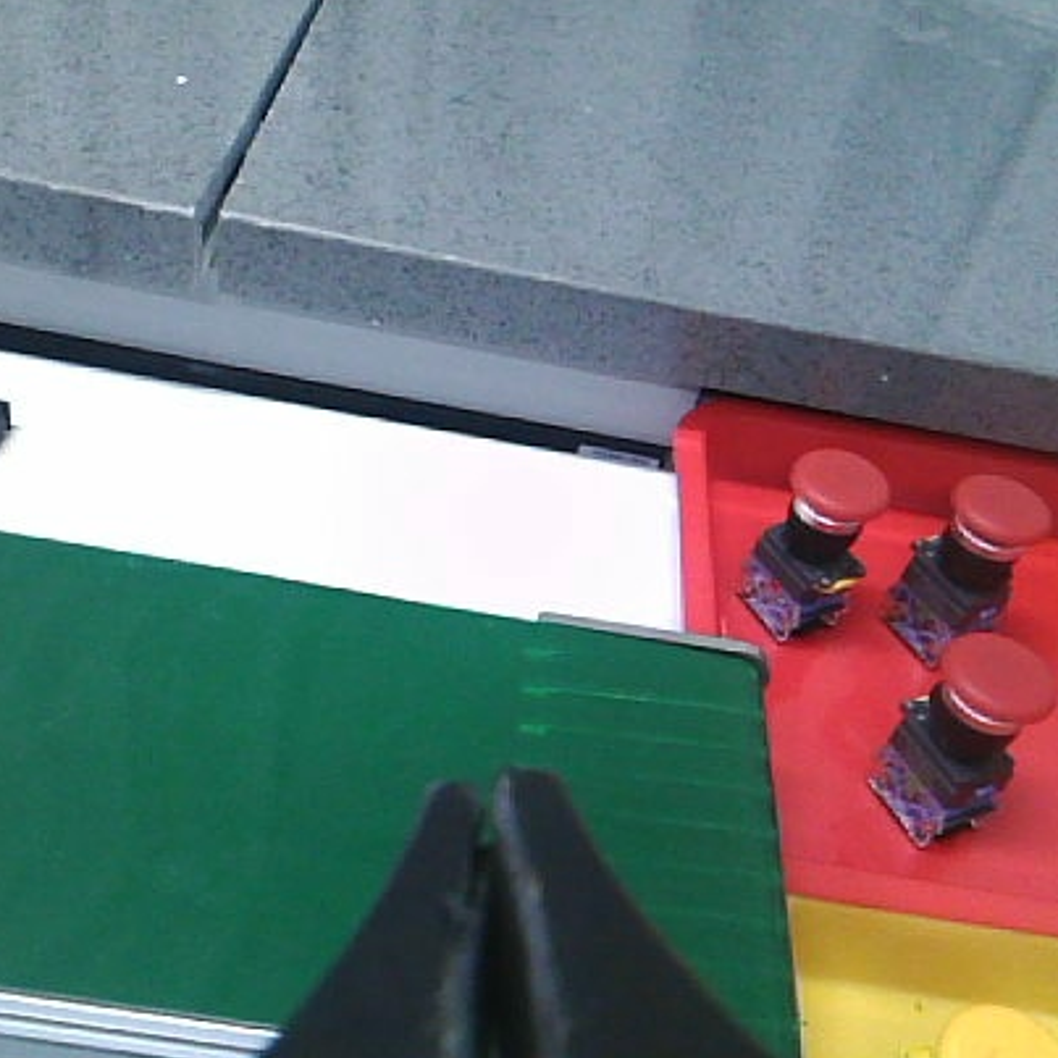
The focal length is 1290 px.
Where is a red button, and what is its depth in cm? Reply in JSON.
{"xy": [841, 489], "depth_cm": 49.0}
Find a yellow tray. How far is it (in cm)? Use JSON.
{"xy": [883, 977], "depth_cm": 42.3}
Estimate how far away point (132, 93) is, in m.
0.58
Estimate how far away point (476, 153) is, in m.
0.60
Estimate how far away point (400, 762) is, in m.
0.38
